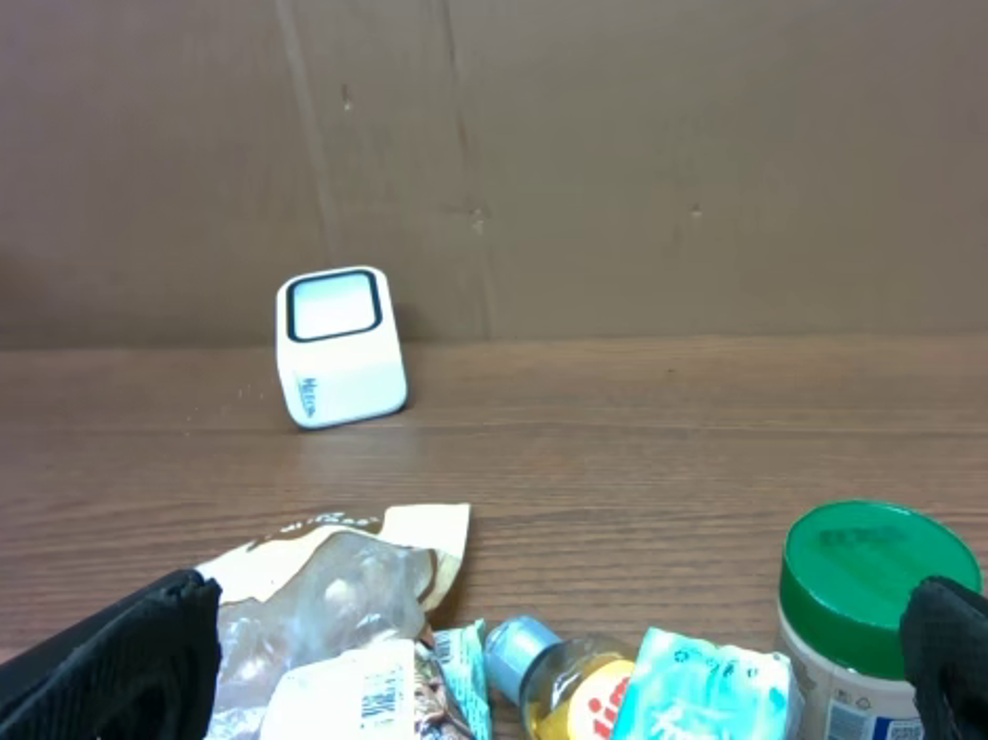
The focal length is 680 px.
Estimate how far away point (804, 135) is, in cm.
54.6
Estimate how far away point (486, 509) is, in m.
0.418
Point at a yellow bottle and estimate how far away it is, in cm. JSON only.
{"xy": [564, 677], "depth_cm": 25.7}
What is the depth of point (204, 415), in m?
0.561
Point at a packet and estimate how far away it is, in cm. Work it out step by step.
Position in the image: (713, 690)
Opposite edges: (629, 684), (793, 684)
Apparent size = 793 - 629 = 164 px
True size ≈ 5.1 cm
Depth = focal length × true size / apparent size = 680 × 5.1 / 164 = 21.1 cm
